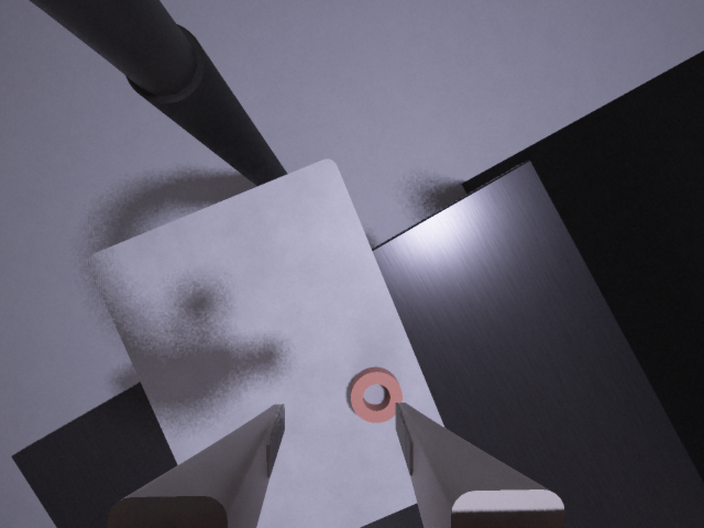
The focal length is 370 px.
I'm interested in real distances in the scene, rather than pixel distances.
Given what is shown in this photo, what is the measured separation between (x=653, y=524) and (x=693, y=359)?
355mm

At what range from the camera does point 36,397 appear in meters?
1.22

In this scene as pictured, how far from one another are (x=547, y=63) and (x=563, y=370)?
3.865ft

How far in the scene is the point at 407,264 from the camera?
45.0cm

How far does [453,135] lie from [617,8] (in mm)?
691

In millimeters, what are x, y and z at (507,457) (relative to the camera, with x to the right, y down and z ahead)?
(193, 240, 462)

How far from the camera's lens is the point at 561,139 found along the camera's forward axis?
695mm

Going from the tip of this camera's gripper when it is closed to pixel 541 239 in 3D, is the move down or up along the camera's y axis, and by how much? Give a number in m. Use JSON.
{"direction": "up", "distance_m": 0.089}

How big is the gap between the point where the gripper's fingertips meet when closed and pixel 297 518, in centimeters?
40.6

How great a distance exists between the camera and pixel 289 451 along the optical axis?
0.45 m

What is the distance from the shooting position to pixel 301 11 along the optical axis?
1.21 m

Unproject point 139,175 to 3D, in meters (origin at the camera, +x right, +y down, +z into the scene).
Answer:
(-0.689, -0.287, 1.207)

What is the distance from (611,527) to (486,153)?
104.9cm

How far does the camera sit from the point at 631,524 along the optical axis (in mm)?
471

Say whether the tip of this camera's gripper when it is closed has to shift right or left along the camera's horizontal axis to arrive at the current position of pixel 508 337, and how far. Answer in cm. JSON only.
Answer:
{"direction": "right", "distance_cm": 19.7}

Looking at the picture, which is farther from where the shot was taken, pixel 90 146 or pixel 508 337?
pixel 90 146

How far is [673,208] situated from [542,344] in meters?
0.32

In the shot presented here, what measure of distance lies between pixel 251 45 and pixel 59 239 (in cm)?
88.0

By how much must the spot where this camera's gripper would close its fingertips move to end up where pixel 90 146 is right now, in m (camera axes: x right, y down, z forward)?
(-0.836, -0.436, 1.054)

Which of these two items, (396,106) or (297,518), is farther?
(396,106)

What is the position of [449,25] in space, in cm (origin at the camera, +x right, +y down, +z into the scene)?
(31.9, -78.1, 122.2)

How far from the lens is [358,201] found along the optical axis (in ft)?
4.04

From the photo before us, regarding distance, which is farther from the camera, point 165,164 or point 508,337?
point 165,164

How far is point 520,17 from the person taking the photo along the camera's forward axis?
1229 mm

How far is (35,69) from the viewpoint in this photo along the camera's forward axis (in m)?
1.18
